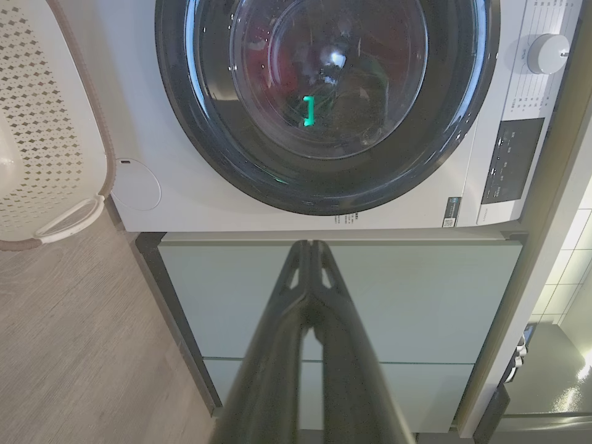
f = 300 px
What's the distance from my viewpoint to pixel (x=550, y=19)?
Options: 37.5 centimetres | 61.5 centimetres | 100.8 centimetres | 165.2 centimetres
37.5 centimetres
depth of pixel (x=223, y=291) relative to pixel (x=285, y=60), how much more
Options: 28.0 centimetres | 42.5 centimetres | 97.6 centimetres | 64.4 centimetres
28.0 centimetres
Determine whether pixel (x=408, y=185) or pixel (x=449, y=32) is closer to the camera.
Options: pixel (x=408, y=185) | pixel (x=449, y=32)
pixel (x=449, y=32)
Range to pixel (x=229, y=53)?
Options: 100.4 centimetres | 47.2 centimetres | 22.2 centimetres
47.2 centimetres
